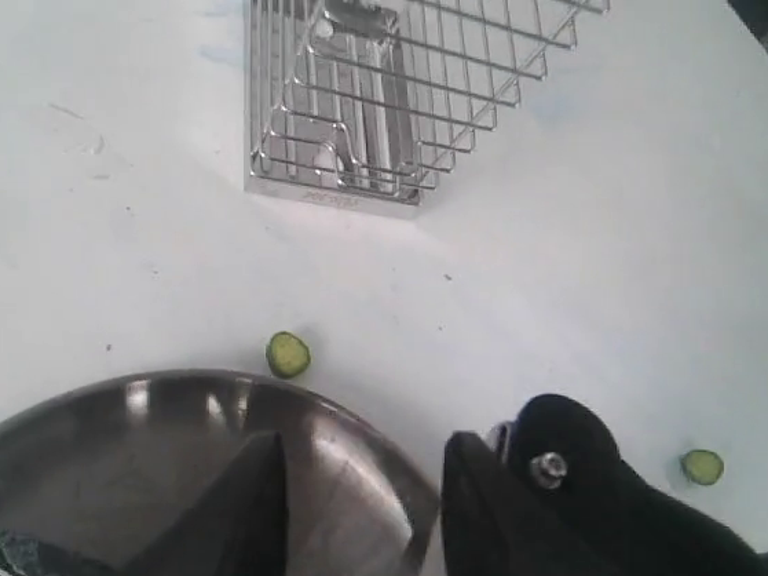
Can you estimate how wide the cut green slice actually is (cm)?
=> 2.1 cm
